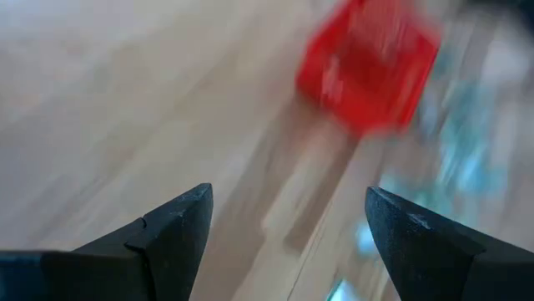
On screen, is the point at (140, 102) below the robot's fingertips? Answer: no
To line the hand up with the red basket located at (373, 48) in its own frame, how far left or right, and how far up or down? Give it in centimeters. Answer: right: 11.4 centimeters and up: 6.3 centimeters
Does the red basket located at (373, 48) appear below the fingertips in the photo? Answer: no
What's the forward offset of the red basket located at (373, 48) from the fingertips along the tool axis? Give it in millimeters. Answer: approximately 249 millimeters
